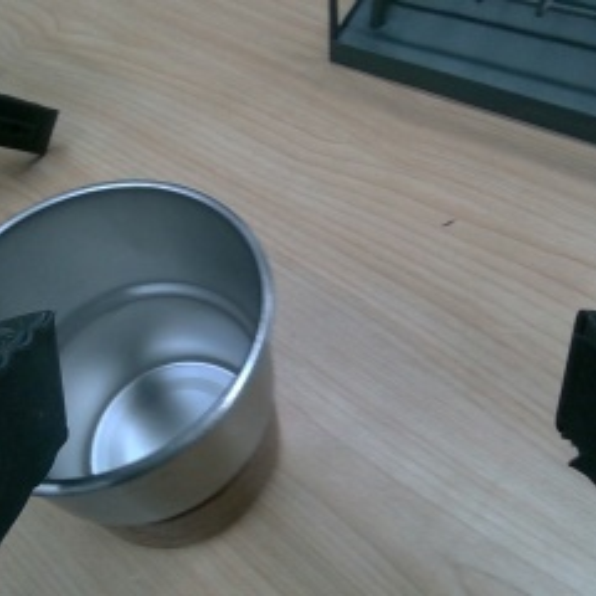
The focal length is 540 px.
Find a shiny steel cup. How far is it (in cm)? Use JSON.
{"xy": [127, 254], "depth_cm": 15.7}
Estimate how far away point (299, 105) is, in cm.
28.5
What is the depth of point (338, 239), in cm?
23.0
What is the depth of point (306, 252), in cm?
22.8
